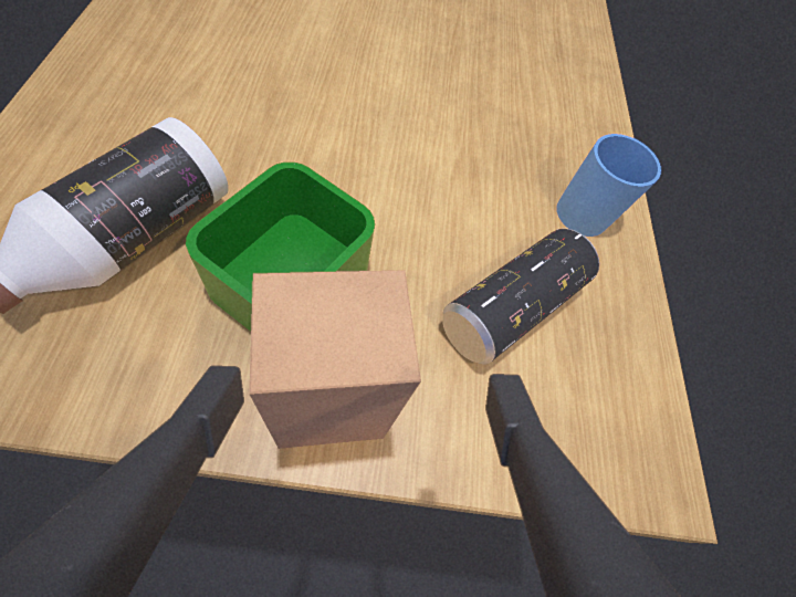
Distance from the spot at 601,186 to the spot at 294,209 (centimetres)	26.1 centimeters
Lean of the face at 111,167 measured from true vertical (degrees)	88°
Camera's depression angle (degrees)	61°
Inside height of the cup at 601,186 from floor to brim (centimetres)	6.9 centimeters
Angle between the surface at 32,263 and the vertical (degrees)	39°
